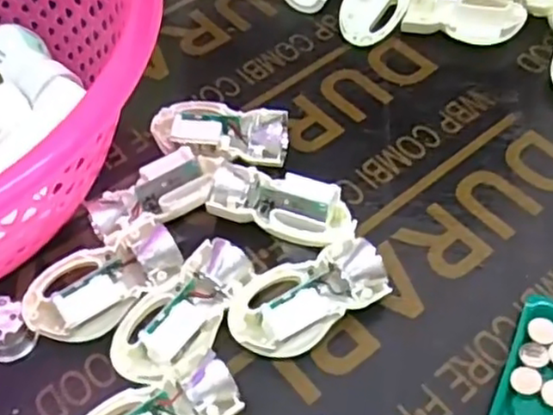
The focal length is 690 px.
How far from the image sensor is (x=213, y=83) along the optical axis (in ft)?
1.26

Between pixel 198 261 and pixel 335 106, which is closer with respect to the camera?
pixel 198 261

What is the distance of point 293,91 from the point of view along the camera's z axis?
1.230 feet

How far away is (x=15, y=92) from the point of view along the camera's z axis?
341mm

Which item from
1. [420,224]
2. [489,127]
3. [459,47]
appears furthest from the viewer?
[459,47]

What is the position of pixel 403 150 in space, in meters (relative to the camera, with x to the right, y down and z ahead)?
(0.064, -0.029, 0.346)

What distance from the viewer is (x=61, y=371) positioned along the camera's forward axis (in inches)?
11.31

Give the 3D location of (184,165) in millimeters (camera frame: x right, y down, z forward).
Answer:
(-42, -19, 317)

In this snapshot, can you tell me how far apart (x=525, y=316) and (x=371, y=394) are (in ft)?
0.23

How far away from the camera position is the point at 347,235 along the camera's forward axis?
0.30m

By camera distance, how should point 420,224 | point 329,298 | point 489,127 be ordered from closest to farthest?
point 329,298, point 420,224, point 489,127

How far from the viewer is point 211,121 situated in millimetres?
334

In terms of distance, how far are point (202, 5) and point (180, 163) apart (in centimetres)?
14.8

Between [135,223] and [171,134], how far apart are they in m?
0.05

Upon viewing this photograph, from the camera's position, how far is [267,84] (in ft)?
1.25

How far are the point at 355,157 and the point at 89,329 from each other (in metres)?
0.15

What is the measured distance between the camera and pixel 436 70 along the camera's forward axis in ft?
1.25

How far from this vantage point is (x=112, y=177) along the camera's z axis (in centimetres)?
34.8

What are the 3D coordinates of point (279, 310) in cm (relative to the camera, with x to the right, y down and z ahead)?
(0.1, 4.1, 27.1)

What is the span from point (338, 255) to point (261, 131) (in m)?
0.08

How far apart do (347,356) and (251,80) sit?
0.17m

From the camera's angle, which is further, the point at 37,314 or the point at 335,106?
the point at 335,106

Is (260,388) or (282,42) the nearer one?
(260,388)
